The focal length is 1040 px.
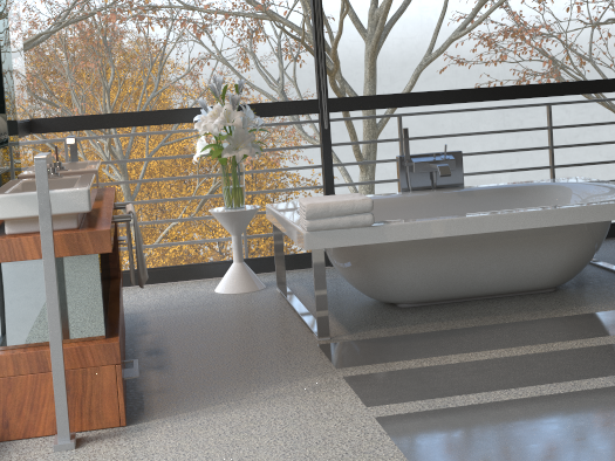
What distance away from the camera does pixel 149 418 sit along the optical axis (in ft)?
12.6

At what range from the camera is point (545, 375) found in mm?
3998

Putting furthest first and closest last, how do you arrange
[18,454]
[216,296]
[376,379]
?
[216,296] → [376,379] → [18,454]

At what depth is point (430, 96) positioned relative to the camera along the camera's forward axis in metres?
6.71

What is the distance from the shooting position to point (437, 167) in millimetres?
5981

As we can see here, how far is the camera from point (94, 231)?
3.66 metres

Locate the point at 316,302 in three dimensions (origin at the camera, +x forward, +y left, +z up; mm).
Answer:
(4770, -44, -326)

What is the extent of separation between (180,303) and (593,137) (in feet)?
14.3

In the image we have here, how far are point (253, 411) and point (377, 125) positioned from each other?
666 inches

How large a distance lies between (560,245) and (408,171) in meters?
1.24

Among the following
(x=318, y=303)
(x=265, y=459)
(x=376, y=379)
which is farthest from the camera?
(x=318, y=303)

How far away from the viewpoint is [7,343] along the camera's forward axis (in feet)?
12.2

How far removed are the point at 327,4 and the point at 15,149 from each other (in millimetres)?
3728

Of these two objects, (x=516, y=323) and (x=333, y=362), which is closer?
(x=333, y=362)

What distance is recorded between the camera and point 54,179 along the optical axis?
4.28 meters

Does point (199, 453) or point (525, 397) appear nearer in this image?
point (199, 453)

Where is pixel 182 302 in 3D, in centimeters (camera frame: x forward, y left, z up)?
(591, 70, -40)

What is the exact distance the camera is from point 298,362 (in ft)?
14.6

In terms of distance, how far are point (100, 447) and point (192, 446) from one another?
0.32 meters

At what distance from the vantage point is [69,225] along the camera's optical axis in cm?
372

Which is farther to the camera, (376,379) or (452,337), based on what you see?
(452,337)

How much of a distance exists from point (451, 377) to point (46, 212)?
5.46ft

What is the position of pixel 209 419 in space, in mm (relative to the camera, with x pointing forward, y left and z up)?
(3771, 349, -671)
